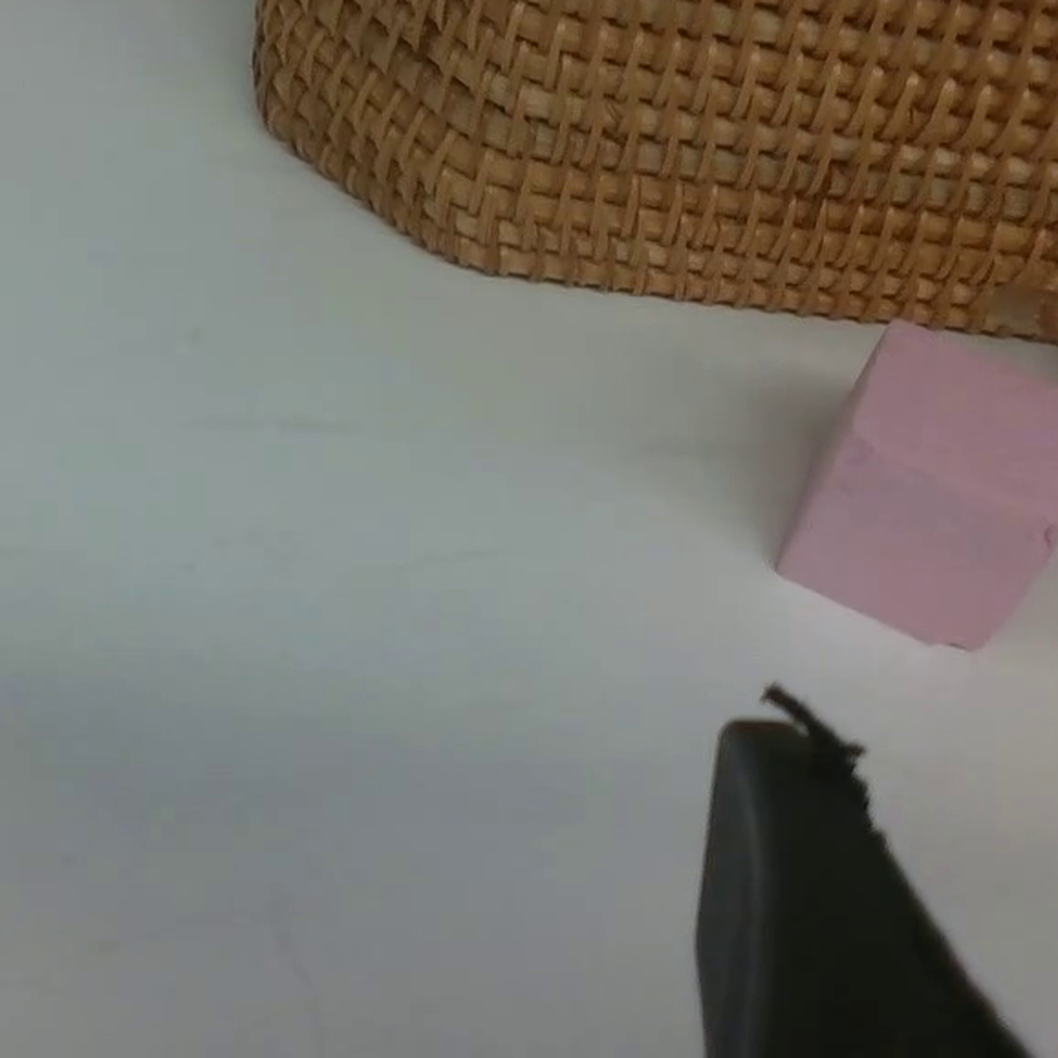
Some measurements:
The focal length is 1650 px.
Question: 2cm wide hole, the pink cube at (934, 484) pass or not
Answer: no

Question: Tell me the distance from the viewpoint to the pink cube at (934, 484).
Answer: approx. 24.6cm

